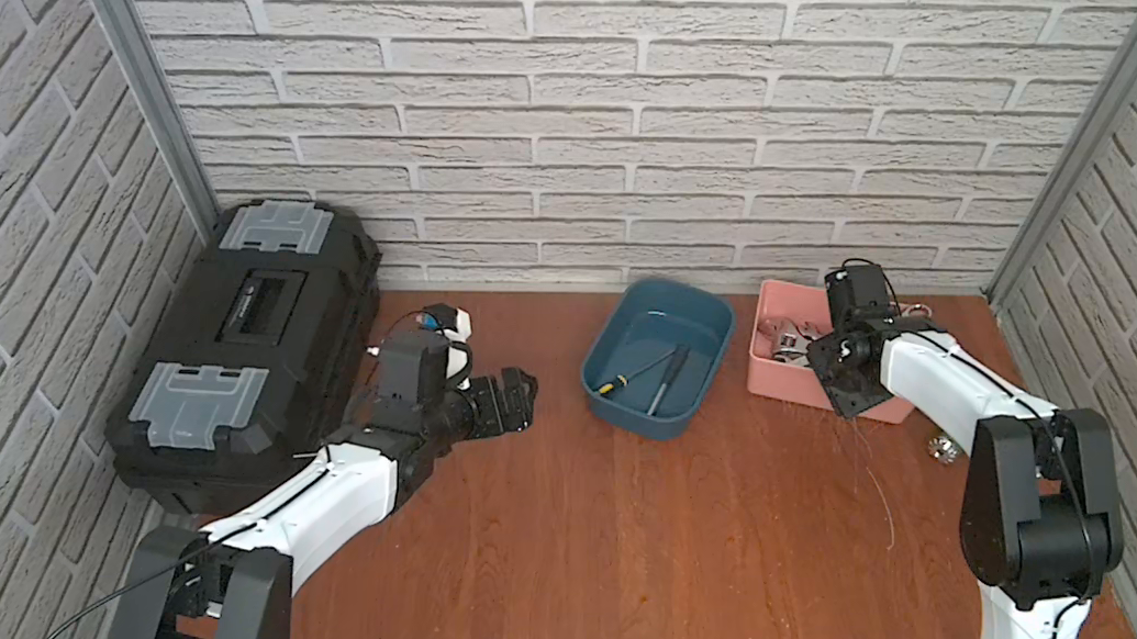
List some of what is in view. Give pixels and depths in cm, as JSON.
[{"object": "black tool in teal bin", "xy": [669, 356], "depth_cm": 114.1}, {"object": "black yellow screwdriver", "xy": [615, 381], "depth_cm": 110.2}]
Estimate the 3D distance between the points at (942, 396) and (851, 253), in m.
0.593
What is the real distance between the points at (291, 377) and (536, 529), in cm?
34.0
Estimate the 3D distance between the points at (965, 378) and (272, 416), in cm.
68.9
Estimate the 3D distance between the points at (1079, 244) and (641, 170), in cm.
60.7
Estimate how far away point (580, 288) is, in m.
1.249
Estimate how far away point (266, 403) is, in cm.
88.3
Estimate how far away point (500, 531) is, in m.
0.974
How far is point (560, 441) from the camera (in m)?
1.061
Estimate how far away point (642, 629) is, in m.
0.899
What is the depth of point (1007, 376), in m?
1.133
